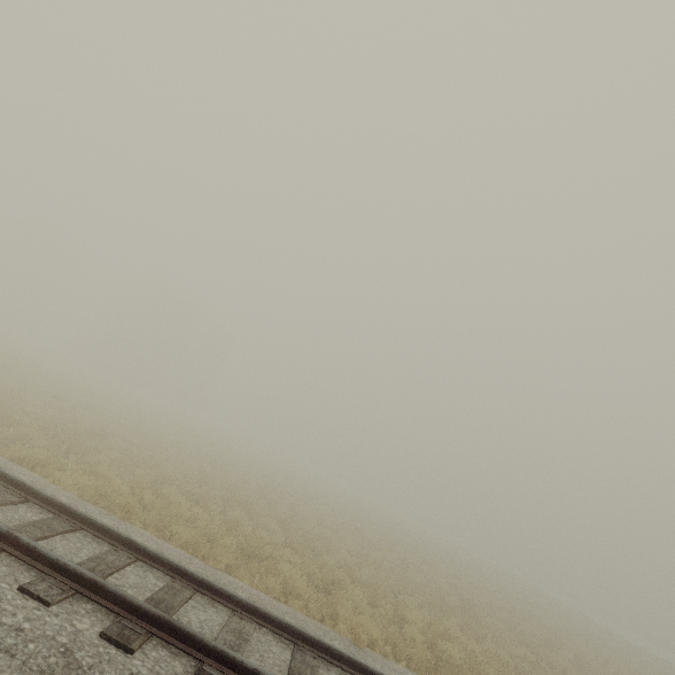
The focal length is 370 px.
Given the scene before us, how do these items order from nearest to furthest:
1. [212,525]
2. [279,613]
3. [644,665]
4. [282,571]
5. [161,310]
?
[279,613] < [282,571] < [212,525] < [644,665] < [161,310]

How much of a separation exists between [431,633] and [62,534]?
918cm

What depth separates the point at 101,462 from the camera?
37.1ft

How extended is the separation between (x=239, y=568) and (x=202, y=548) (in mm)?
992

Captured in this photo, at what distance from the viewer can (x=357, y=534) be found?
20.1m

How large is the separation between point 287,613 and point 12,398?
13045 mm

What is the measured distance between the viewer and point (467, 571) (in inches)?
1108

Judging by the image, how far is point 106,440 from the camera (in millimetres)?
14151

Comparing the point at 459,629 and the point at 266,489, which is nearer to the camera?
the point at 459,629

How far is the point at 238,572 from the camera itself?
8.61 metres

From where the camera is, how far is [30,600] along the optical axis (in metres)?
4.06

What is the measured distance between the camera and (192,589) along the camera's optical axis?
579cm

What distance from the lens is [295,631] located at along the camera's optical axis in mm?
5698

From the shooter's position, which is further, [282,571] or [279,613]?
[282,571]

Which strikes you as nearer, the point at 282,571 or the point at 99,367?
the point at 282,571

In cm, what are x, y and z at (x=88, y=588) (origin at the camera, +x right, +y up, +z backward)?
(-305, -308, -454)

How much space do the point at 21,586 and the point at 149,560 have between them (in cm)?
208

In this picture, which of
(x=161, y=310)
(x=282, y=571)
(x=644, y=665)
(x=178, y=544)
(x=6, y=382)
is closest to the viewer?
(x=178, y=544)
